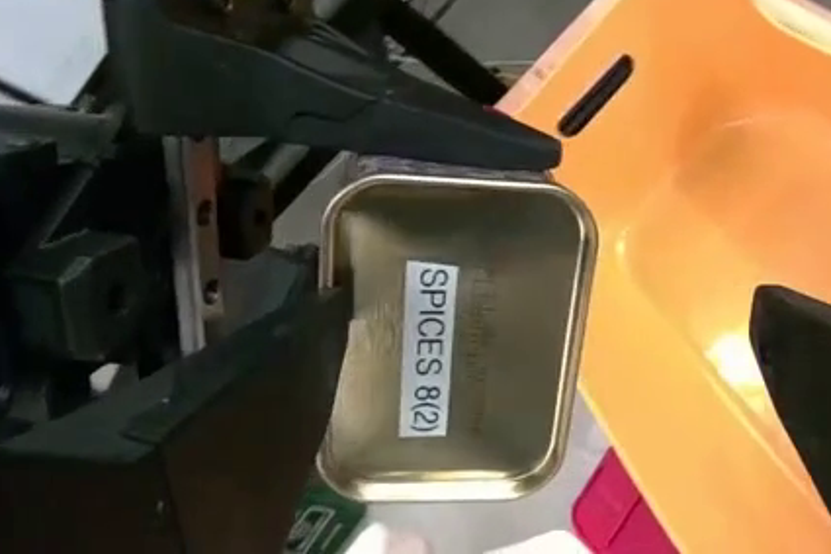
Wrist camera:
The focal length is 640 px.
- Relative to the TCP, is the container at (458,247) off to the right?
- no
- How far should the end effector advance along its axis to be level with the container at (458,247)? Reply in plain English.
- Measured along the approach axis, the fingertips are short of the container at (458,247) by 0.6 cm.
